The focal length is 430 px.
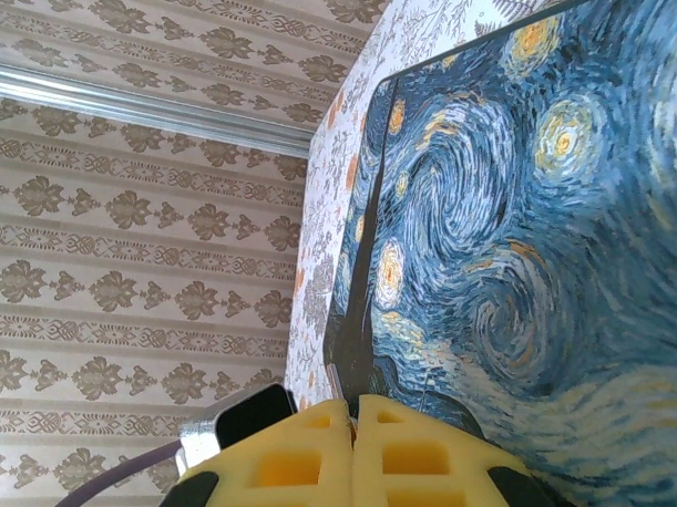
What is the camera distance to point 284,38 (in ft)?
1.876

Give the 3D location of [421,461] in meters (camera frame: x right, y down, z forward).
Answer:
(0.014, 0.036, 0.073)

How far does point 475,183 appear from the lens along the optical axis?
115 millimetres

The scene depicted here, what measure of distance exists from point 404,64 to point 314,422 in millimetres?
348

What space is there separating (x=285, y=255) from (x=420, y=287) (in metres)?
0.695

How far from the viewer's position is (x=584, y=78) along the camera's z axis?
0.288 ft

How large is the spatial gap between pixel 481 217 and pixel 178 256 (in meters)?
0.727

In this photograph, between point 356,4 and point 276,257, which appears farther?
point 276,257

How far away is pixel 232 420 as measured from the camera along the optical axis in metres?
0.166

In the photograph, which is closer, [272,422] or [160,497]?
[272,422]

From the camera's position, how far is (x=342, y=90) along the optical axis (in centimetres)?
57.7

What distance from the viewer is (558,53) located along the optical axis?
0.311ft

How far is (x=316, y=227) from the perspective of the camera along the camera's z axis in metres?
0.620

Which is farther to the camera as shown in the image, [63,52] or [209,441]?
[63,52]

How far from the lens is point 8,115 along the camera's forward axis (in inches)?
28.49

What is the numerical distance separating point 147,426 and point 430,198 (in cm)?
73.8

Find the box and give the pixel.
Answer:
(521, 244)

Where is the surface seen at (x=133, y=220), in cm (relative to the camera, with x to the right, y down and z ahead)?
(-35.6, -5.7, 75.4)
